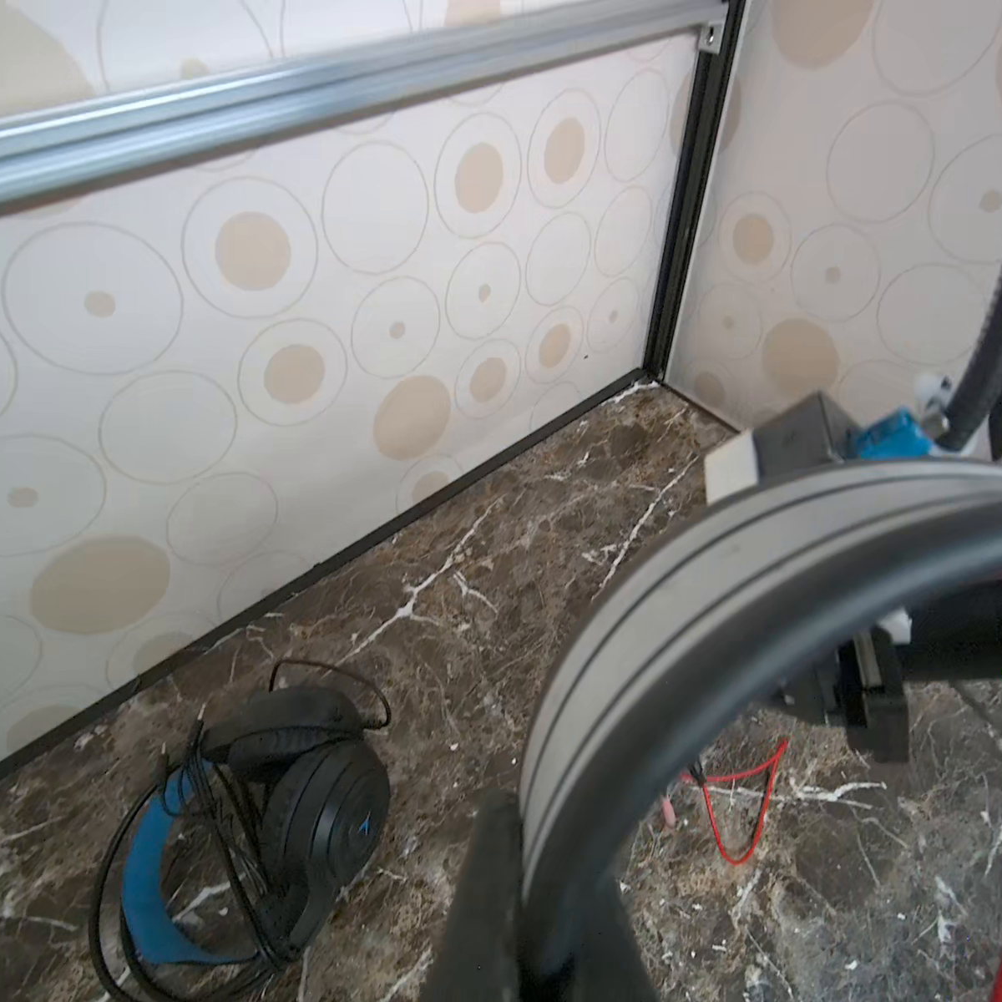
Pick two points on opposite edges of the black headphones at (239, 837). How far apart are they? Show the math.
Real span ≈ 17.1 cm
Edge pixels: (157, 776), (333, 906)
Span in the image = √((333 - 157)² + (906 - 776)²) = 219 px
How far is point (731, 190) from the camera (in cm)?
70.8
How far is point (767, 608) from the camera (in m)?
0.061
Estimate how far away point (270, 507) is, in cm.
59.2
